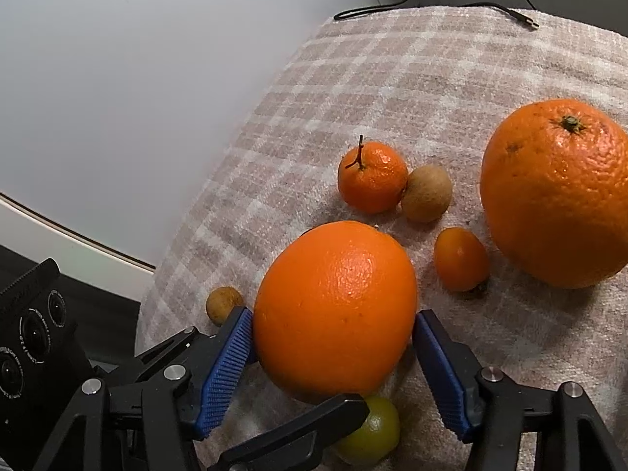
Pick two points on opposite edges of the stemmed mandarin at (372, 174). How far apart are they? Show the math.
Real span ≈ 3.8 cm
Opposite edges: (357, 210), (387, 144)
Apparent span = sqrt((387 - 357)^2 + (210 - 144)^2) = 72 px
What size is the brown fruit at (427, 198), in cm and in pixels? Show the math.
Real span ≈ 3.0 cm
Opposite edges: (419, 224), (438, 165)
Apparent span = sqrt((438 - 419)^2 + (224 - 165)^2) = 62 px
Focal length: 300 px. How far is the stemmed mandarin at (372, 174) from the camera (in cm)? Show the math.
Depth = focal length * real span / apparent span = 300 * 3.8 / 72 = 15.8 cm
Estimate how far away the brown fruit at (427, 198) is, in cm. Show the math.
Depth = focal length * real span / apparent span = 300 * 3.0 / 62 = 14.5 cm
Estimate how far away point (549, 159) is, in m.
0.07
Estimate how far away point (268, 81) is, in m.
0.31
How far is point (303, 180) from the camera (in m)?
0.20
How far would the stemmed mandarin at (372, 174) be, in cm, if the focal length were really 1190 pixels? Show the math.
Depth = focal length * real span / apparent span = 1190 * 3.8 / 72 = 62.8 cm
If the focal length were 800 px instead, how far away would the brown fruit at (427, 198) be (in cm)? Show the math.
Depth = focal length * real span / apparent span = 800 * 3.0 / 62 = 38.7 cm
